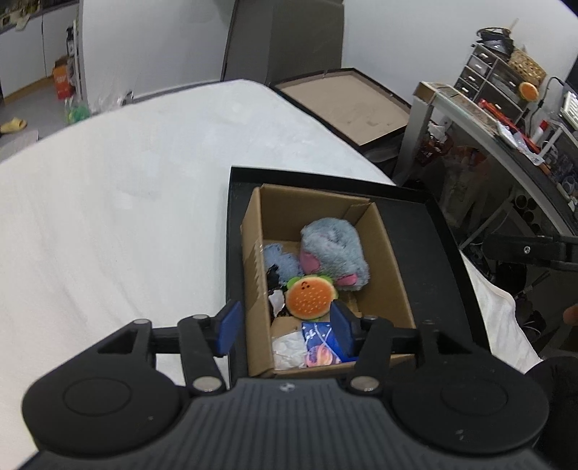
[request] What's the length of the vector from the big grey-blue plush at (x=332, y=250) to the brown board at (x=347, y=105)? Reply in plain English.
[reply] It comes to 63.3 centimetres.
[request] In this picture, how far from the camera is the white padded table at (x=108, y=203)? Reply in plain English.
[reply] It's about 36.0 centimetres away.
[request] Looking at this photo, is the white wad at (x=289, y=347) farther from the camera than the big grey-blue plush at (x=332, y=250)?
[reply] no
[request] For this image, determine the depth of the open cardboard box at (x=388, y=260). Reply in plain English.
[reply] 29.6 centimetres from the camera.
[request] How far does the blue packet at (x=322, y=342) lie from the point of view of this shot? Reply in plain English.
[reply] Looks like 27.9 centimetres.
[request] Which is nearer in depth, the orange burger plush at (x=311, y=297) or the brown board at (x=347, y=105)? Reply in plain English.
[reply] The closer one is the orange burger plush.
